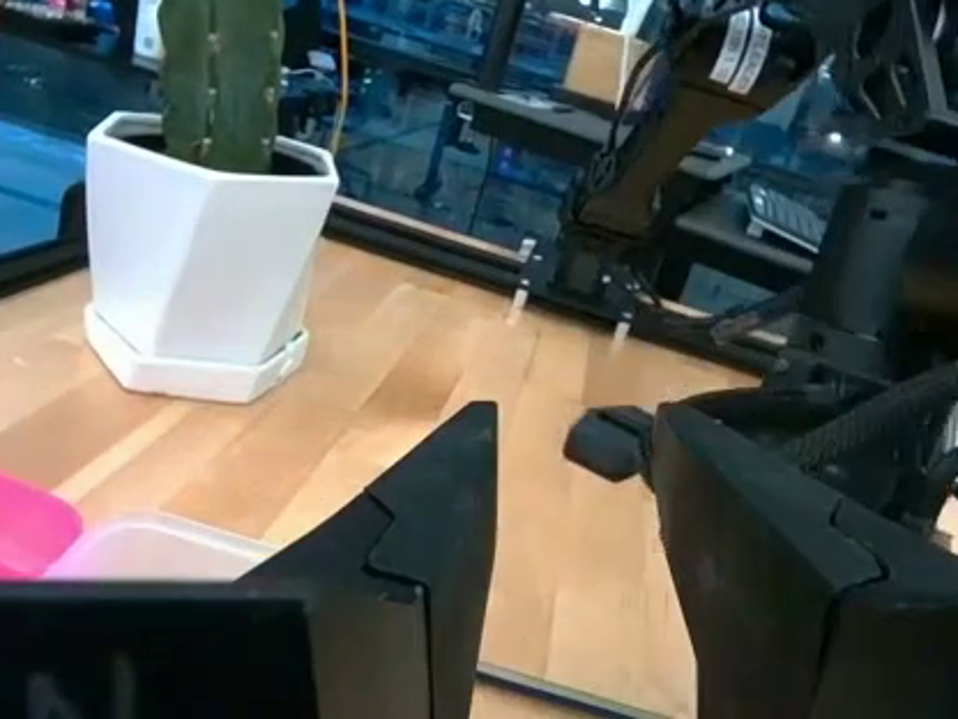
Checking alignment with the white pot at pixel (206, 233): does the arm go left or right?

left

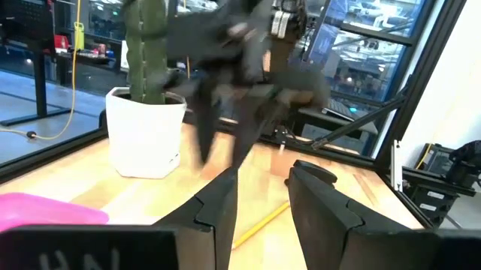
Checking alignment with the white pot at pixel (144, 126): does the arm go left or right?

left

